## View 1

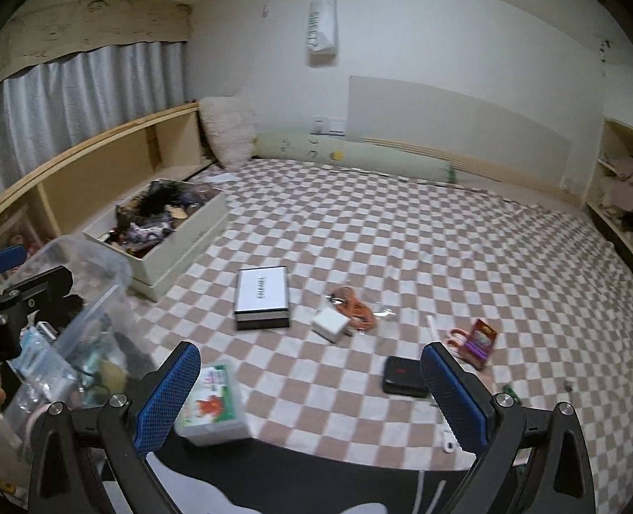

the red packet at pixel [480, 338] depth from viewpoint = 14.2 in
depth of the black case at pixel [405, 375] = 12.9 in
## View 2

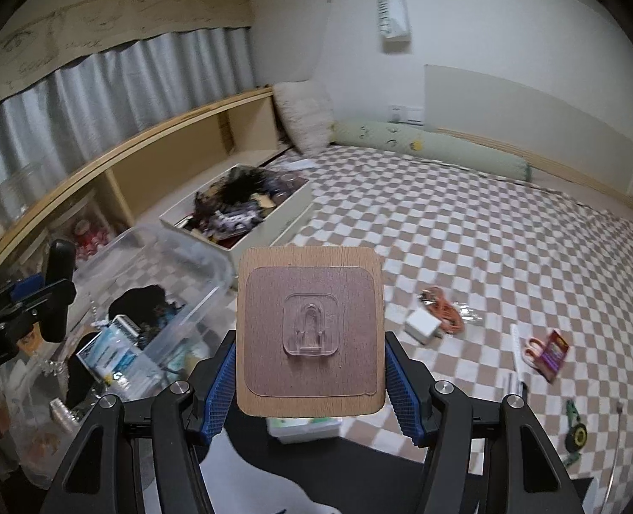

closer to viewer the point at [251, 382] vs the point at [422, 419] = the point at [422, 419]
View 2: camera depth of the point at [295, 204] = 24.2 in
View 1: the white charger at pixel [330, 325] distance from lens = 15.5 in
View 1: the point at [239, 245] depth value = 23.4 in
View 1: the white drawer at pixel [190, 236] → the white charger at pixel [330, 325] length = 13.6 in
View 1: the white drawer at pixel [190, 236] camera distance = 20.1 in
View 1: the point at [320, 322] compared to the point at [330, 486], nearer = the point at [330, 486]
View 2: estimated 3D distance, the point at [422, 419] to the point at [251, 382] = 2.5 in
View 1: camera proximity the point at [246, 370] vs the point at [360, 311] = the point at [246, 370]
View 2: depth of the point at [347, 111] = 43.1 in
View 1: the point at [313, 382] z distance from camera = 13.3 in
